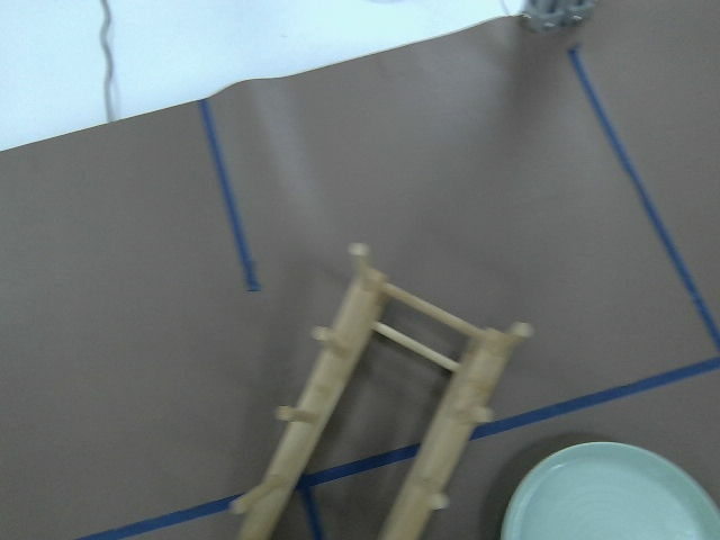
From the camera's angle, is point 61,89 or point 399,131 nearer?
point 399,131

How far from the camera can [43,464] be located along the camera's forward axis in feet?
1.52

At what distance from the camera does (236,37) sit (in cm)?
70.3

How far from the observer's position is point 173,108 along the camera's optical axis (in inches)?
22.11

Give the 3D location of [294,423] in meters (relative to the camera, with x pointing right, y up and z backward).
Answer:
(-0.057, -0.129, -0.448)

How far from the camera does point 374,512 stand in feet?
1.47

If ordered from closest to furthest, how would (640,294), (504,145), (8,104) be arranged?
(640,294) → (504,145) → (8,104)

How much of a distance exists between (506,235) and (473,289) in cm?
6.5

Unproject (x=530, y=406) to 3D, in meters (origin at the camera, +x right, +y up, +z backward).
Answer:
(0.151, -0.119, -0.465)

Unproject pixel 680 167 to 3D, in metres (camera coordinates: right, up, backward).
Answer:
(0.320, 0.106, -0.523)

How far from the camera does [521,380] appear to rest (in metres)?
0.47

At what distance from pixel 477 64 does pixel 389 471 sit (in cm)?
42.3

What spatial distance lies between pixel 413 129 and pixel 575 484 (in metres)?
0.36

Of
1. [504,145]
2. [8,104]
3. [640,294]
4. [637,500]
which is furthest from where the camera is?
[8,104]

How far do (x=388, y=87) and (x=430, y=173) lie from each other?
109mm

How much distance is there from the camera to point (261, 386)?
0.48 metres

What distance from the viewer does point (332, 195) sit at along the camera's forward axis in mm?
526

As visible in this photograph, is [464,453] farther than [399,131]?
No

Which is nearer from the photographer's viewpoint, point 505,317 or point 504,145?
point 505,317

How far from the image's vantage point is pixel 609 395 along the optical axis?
467 millimetres

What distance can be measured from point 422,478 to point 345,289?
182mm

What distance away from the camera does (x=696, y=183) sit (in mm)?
518

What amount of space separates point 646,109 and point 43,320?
2.097 feet
